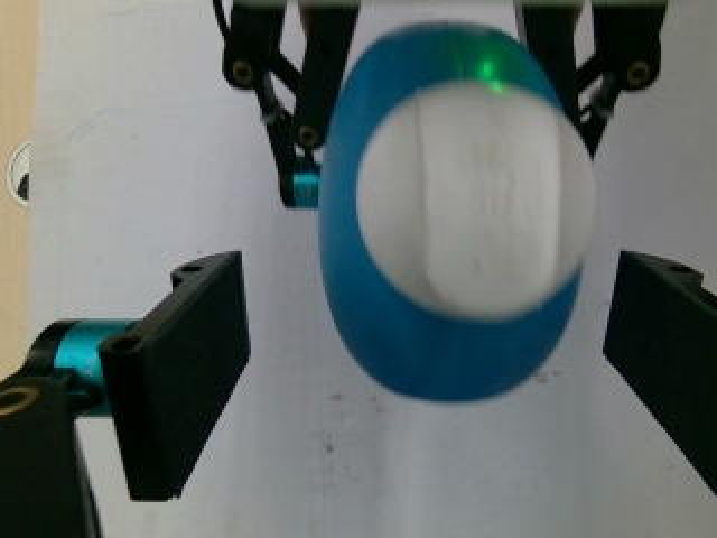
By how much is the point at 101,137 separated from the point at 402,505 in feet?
1.030

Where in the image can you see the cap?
(476, 202)

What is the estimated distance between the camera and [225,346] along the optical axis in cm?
9.7

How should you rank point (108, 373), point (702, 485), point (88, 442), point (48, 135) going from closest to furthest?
point (108, 373)
point (702, 485)
point (88, 442)
point (48, 135)

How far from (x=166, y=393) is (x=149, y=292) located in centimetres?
27.7

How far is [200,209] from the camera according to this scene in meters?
0.329

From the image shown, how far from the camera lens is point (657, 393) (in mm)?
87

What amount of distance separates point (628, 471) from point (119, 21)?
447mm

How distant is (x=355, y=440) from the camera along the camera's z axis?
0.302 metres

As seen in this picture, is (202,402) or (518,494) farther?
(518,494)

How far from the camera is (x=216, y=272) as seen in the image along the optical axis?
95 mm

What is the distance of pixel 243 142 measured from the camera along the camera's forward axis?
32.8cm

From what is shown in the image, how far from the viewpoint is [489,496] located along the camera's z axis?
288 millimetres

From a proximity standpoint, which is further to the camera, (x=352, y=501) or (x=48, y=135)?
(x=48, y=135)

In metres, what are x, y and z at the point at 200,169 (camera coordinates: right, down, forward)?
(-0.105, -0.067, 0.331)

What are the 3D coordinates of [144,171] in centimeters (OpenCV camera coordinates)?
(-14.4, -6.6, 33.7)

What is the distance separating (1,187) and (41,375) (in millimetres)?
374

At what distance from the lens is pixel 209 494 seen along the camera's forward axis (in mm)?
312
